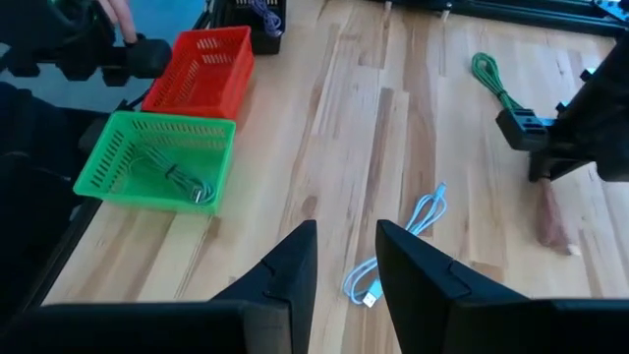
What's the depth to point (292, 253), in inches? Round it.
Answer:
About 3 inches from the camera.
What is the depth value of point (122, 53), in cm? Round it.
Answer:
It's 33 centimeters away.
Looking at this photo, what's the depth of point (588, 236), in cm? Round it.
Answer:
39 centimeters from the camera.
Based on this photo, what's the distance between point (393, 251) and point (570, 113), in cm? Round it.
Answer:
About 38 centimeters, straight-line.
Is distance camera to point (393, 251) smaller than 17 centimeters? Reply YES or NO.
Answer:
YES
